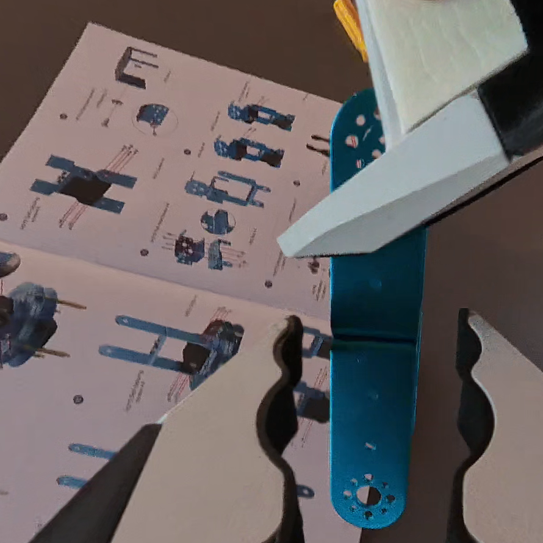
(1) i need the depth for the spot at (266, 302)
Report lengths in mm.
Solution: ~358 mm
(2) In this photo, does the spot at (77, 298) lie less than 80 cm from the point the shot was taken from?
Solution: yep
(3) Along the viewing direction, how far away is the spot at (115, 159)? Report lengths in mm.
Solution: ~417 mm
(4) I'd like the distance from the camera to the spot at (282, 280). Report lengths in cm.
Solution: ~37 cm
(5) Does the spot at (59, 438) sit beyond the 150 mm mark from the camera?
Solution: yep
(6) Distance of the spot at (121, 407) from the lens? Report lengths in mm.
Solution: ~311 mm
